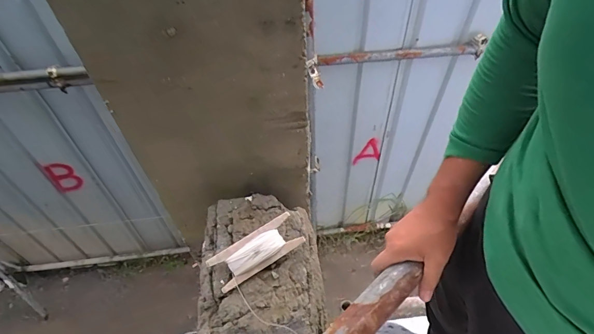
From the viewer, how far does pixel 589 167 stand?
244 millimetres

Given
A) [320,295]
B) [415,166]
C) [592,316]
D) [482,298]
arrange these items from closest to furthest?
1. [592,316]
2. [482,298]
3. [320,295]
4. [415,166]

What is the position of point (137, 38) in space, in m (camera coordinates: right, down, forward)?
(-0.219, -0.176, 0.516)

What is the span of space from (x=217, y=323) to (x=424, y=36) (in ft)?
5.20

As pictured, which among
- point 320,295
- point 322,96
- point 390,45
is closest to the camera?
point 320,295

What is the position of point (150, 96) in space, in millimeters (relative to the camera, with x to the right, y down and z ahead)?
(-215, -104, 552)

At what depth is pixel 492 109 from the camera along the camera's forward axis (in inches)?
18.15

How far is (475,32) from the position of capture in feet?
5.62

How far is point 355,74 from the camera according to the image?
1.89 metres

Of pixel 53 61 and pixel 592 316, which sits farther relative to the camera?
pixel 53 61

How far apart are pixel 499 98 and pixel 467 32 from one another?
1.47m

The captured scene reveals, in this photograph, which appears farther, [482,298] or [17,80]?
[17,80]

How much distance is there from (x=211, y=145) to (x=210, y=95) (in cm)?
13.7

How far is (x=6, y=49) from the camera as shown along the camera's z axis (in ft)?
5.96

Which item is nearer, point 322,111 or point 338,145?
point 322,111

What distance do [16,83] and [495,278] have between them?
7.182 feet

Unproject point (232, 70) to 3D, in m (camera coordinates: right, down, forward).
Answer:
(-0.091, -0.137, 0.533)

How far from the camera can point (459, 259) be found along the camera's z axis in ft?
1.92

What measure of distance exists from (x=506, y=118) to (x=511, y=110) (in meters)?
0.01

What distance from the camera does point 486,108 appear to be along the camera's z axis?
466 mm

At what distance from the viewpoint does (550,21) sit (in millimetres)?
274

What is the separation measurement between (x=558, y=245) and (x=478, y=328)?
298 mm

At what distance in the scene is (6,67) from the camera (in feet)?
6.33
